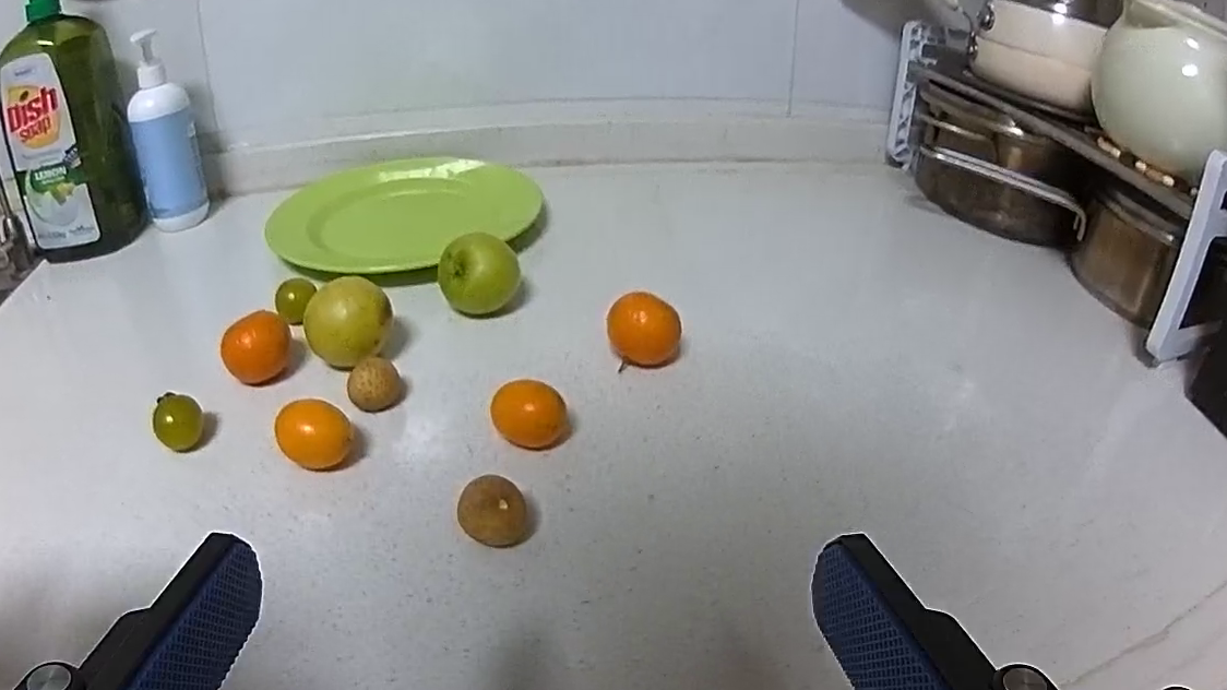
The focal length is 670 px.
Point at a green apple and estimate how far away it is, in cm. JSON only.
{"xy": [479, 272], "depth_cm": 38.5}
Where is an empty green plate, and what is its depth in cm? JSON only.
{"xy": [405, 215], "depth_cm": 53.4}
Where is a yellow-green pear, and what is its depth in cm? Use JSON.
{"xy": [348, 321], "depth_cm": 34.4}
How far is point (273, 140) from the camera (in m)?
0.604
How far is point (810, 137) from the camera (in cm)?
64.3
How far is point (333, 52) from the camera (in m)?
0.566
